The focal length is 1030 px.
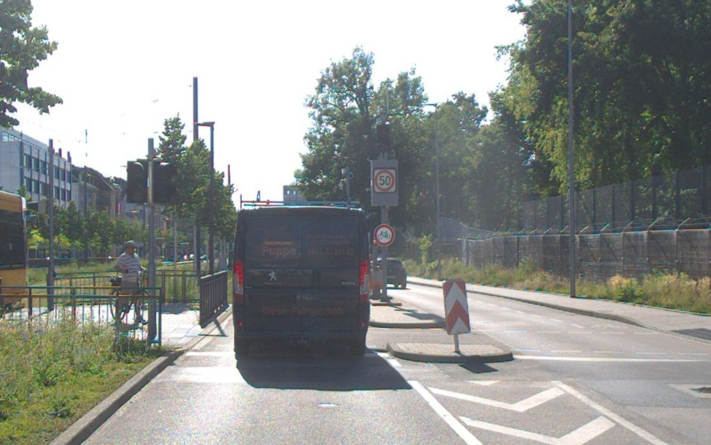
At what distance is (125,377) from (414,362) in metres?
4.54

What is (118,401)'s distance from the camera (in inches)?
384

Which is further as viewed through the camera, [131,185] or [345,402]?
[131,185]

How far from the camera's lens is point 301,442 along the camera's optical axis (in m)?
8.40

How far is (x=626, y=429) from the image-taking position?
9255 millimetres

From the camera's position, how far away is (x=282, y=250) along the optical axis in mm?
14542

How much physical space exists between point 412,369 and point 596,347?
16.9ft

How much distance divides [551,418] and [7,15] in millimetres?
8743

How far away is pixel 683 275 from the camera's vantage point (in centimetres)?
2986

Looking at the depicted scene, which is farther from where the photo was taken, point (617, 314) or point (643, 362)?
point (617, 314)

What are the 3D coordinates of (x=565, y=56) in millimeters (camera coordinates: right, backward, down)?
(9404, -47222, -7084)

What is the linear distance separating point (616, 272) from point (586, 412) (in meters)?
27.2

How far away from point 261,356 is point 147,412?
565cm

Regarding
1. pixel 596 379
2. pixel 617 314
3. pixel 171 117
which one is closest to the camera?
pixel 596 379

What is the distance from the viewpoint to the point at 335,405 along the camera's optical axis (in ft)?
34.8

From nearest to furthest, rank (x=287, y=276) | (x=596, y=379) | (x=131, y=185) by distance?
1. (x=596, y=379)
2. (x=287, y=276)
3. (x=131, y=185)

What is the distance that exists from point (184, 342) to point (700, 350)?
342 inches

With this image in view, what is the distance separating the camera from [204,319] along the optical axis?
2212 cm

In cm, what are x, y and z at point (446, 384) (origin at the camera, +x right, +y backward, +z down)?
(108, -1230, 183)

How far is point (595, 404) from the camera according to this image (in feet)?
35.6

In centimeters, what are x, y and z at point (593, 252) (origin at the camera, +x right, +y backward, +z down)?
(894, -3930, 107)

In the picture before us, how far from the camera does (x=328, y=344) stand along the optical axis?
15.1 m

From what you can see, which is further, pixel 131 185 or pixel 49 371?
pixel 131 185
